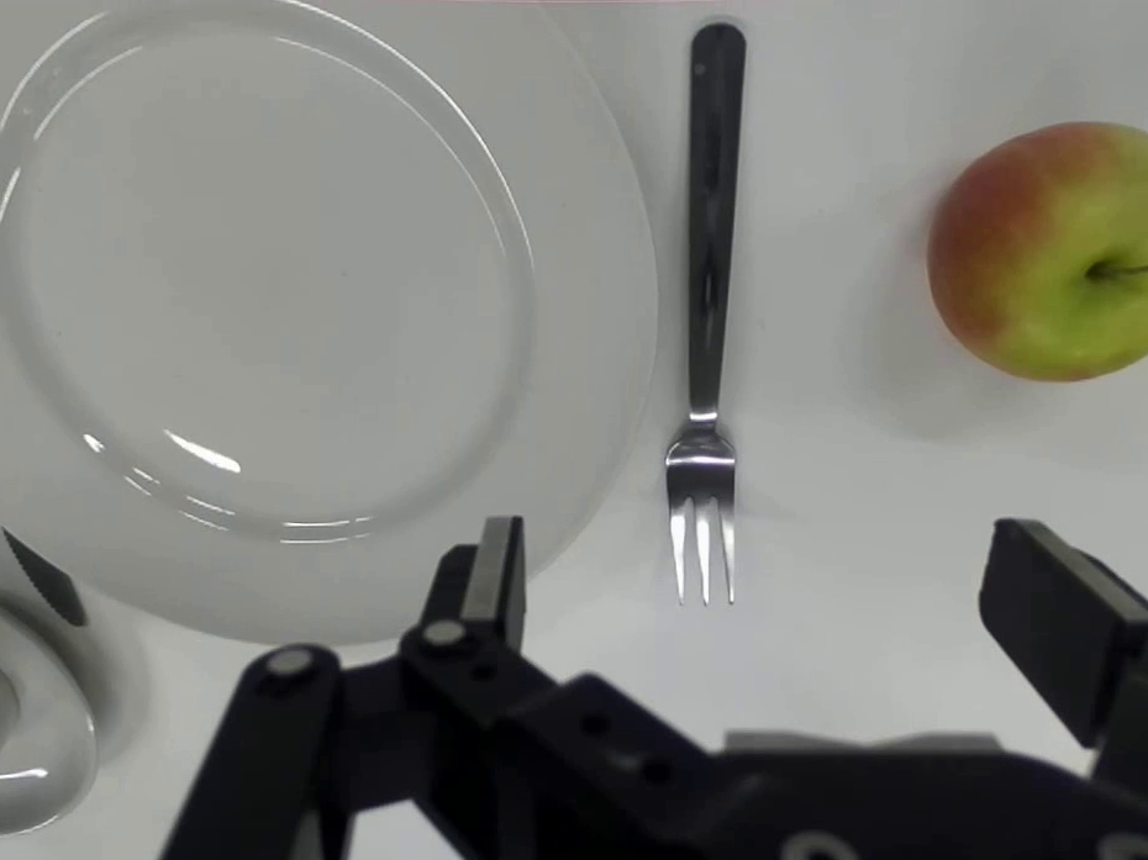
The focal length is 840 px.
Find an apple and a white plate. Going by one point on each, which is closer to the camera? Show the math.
Apple: at (1070, 251), depth ≈ 21.1 cm
White plate: at (242, 232), depth ≈ 27.6 cm
Compare the depths: 21.1 < 27.6
Answer: apple
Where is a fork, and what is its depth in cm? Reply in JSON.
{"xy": [702, 458], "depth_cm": 30.5}
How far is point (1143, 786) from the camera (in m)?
0.081
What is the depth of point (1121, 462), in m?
0.305
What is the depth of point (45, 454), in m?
0.301
